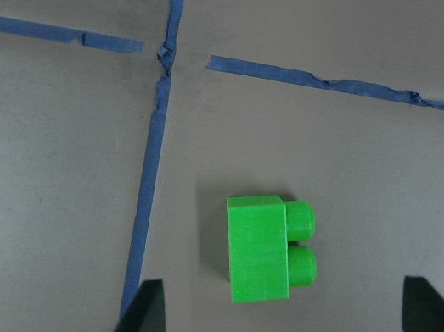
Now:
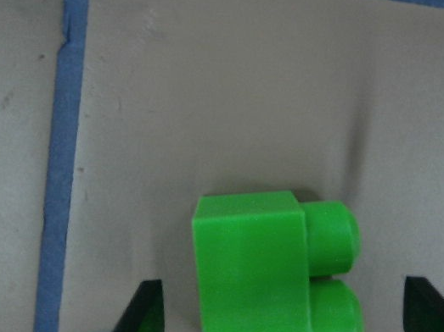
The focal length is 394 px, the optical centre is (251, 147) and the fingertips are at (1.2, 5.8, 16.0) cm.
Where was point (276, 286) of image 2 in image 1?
[270, 245]
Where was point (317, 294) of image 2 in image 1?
[291, 251]
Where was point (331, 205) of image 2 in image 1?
[300, 202]
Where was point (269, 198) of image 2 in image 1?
[266, 199]
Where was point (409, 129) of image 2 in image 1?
[345, 161]
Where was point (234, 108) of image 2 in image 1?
[247, 148]
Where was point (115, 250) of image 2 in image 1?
[177, 227]
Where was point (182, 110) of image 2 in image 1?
[218, 148]
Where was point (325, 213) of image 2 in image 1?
[297, 207]
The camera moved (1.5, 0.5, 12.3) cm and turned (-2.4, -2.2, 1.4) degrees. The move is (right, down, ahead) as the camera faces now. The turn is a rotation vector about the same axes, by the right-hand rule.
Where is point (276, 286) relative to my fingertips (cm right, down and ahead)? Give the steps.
In image 1: (270, 245)
Lens distortion: small
Without the rotation = (270, 245) rotated by (2.4, 2.2, -1.4) degrees = (287, 227)
Disparity in y = 227 - 286 = -59 px
Pixels from centre = 227 - 147 = 80 px
Depth = (focal length * move down - pixels from centre * move ahead) / disparity = (394 * 0.5 - 80 * 12.3) / (-59) = (197 - 984) / (-59) = -787 / (-59) = 13.3 cm
Right of the camera = (x - centre x) * depth / focal length = (276 - 251) * 13.3 / 394 = 0.8 cm
Down from the camera = (y - centre y) * depth / focal length = (286 - 147) * 13.3 / 394 = 4.7 cm
Offset = (right, down, depth) - fingertips = (0.8, 4.7, 13.3) - (1.2, 5.8, 16.0) = (-0.4, -1.1, -2.7) cm
Would the fingertips close on that exact spot? maybe
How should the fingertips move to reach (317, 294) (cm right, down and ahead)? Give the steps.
In image 1: (291, 251)
Lens distortion: small
Without the rotation = (291, 251) rotated by (2.4, 2.2, -1.4) degrees = (308, 233)
Disparity in y = 233 - 294 = -61 px
Pixels from centre = 233 - 147 = 86 px
Depth = (focal length * move down - pixels from centre * move ahead) / disparity = (394 * 0.5 - 86 * 12.3) / (-61) = (197 - 1057.8) / (-61) = -860.8 / (-61) = 14.1 cm
Right of the camera = (x - centre x) * depth / focal length = (317 - 251) * 14.1 / 394 = 2.4 cm
Down from the camera = (y - centre y) * depth / focal length = (294 - 147) * 14.1 / 394 = 5.3 cm
Offset = (right, down, depth) - fingertips = (2.4, 5.3, 14.1) - (1.2, 5.8, 16.0) = (1.2, -0.5, -1.9) cm
Would the fingertips close on that exact spot? yes
